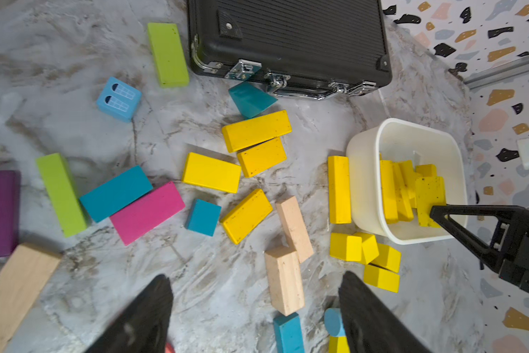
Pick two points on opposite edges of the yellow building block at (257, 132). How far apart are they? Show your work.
Real size ≈ 2.9 cm
Edge pixels: (253, 118), (260, 142)
Size in pixels = √((260 − 253)² + (142 − 118)²) = 25 px
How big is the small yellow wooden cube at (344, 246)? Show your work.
Real size ≈ 4.0 cm
Edge pixels: (330, 245), (361, 249)
Size in pixels = √((361 − 330)² + (249 − 245)²) = 31 px
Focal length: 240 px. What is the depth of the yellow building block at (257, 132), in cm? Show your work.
Depth = focal length × real size ÷ size in pixels = 240 × 2.9 ÷ 25 = 27.8 cm
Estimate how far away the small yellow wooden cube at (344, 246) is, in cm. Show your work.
Depth = focal length × real size ÷ size in pixels = 240 × 4.0 ÷ 31 = 31.0 cm
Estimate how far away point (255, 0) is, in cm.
25.0
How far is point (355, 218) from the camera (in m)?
0.343
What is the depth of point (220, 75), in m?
0.271
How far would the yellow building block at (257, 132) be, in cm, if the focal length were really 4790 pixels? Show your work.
Depth = focal length × real size ÷ size in pixels = 4790 × 2.9 ÷ 25 = 555.6 cm
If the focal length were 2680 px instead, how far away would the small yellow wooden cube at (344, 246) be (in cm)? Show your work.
Depth = focal length × real size ÷ size in pixels = 2680 × 4.0 ÷ 31 = 345.8 cm
